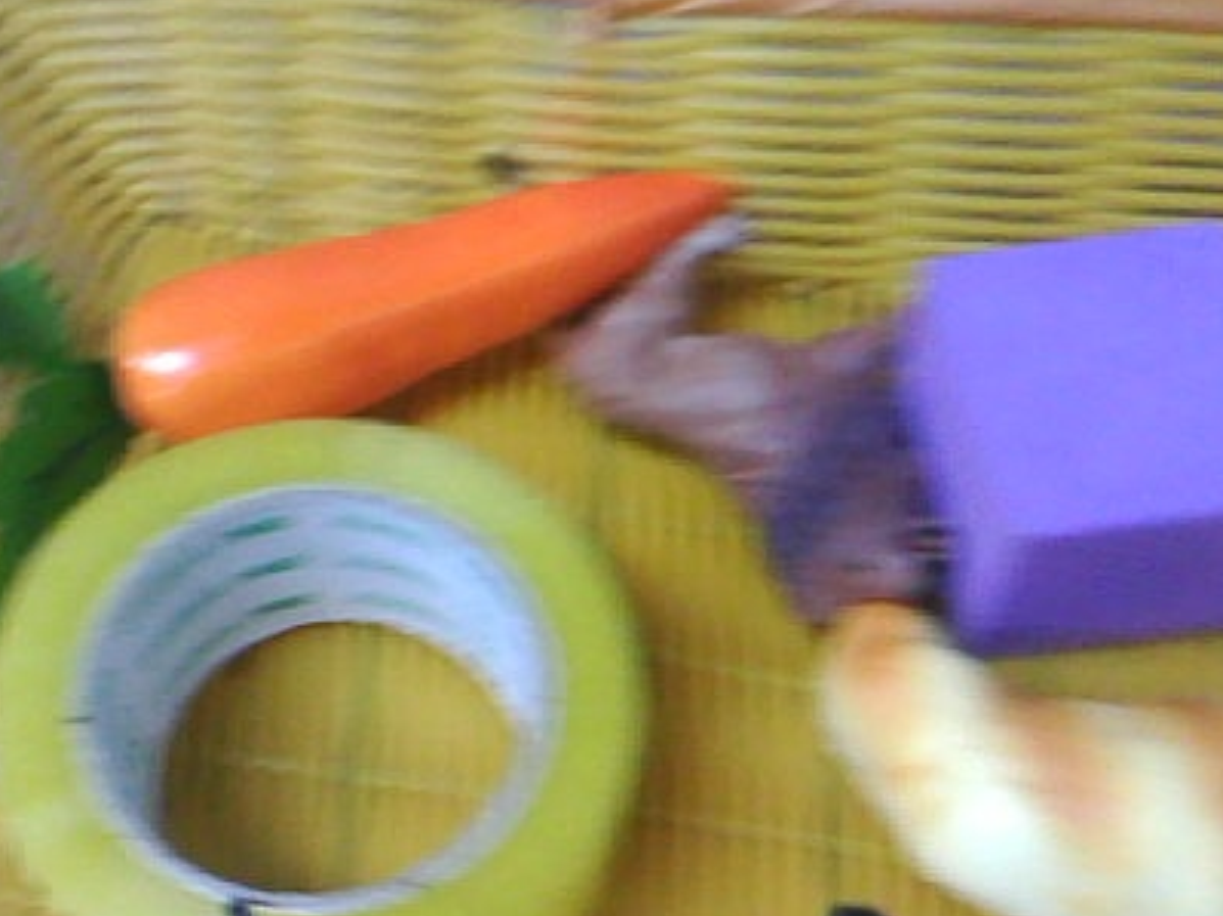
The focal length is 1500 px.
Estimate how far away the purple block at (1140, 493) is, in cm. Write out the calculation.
Physical size ≈ 7.8 cm
Edge pixels: (1102, 236), (1162, 636)
Size in pixels = √((1162 - 1102)² + (636 - 236)²) = 404 px
Depth = focal length · physical size / size in pixels = 1500 · 7.8 / 404 = 29.0 cm
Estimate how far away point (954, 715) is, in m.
0.28
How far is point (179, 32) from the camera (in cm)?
34.8
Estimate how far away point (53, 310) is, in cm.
33.3
